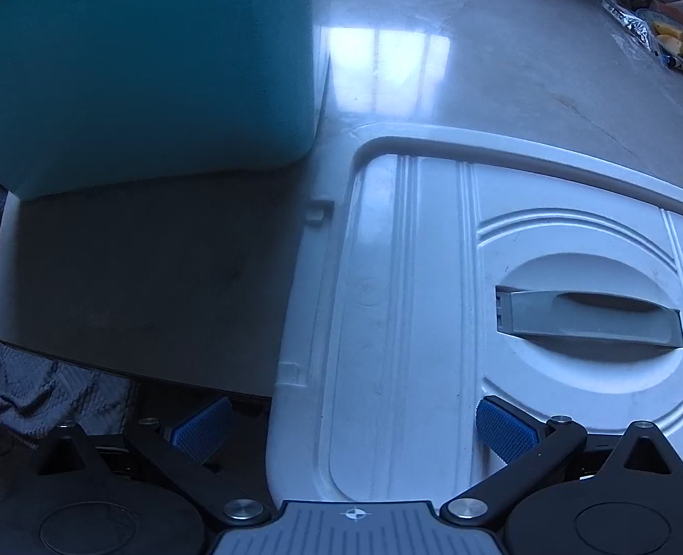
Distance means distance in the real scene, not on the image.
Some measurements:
Next, the distance between pixel (309, 328) and pixel (672, 180).
Measured point to point, pixel (309, 328) and pixel (672, 180) are 297 millimeters apart.
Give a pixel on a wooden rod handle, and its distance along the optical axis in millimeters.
There isn't a wooden rod handle in this view.
